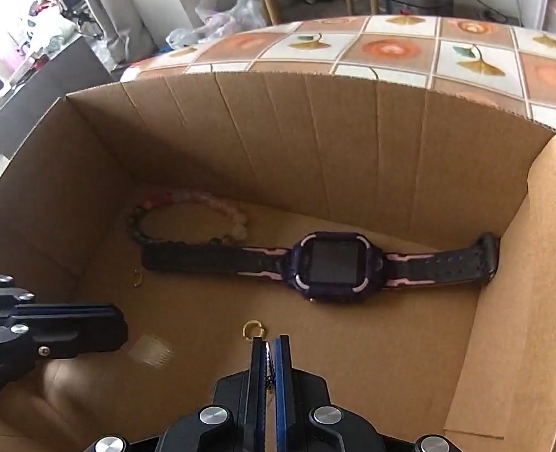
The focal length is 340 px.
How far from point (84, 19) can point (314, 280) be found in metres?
1.768

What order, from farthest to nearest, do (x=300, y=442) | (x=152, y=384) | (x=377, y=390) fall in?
(x=152, y=384), (x=377, y=390), (x=300, y=442)

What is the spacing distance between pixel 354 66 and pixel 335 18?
152 millimetres

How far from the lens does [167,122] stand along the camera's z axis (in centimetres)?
19.9

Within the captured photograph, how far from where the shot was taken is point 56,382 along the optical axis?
20.9cm

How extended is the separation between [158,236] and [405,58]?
0.968 feet

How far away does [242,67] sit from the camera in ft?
1.180

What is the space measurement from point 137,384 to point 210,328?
66 mm

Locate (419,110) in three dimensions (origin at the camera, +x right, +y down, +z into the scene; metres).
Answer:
(0.055, -0.047, 0.121)

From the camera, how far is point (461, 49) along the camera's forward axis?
298 millimetres

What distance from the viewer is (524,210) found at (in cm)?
12.3

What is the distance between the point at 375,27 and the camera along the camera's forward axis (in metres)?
0.361

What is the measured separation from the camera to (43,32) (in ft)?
3.208

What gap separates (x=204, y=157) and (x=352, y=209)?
3.92 inches

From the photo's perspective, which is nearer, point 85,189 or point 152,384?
point 152,384

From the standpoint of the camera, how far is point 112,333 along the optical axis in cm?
13.6

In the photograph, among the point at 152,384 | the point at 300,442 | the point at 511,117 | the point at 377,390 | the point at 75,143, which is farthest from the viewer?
the point at 75,143

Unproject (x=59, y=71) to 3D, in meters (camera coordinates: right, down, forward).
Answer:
(-0.811, -0.615, 0.997)

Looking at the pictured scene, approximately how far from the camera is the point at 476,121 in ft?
0.359

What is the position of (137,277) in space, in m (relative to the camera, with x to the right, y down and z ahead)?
(-0.106, 0.037, 0.238)

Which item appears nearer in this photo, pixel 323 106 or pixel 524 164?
pixel 524 164

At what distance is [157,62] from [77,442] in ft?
1.559
